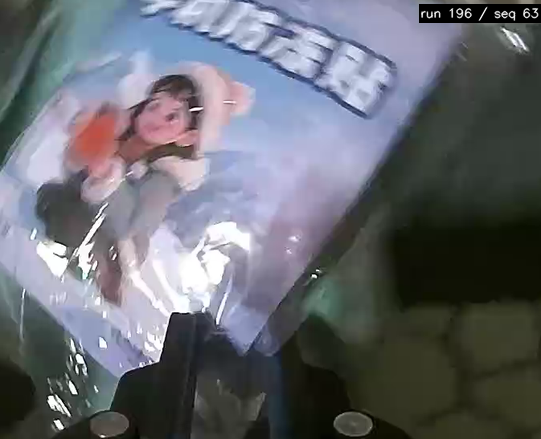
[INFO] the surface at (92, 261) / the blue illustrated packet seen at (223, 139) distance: 5.2 cm
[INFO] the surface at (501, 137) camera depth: 14.2 cm
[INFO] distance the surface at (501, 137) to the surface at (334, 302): 7.3 cm
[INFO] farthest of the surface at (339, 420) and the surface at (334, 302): the surface at (334, 302)
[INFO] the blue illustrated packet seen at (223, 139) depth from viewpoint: 13.3 cm
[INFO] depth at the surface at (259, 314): 12.3 cm
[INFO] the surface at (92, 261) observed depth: 13.8 cm
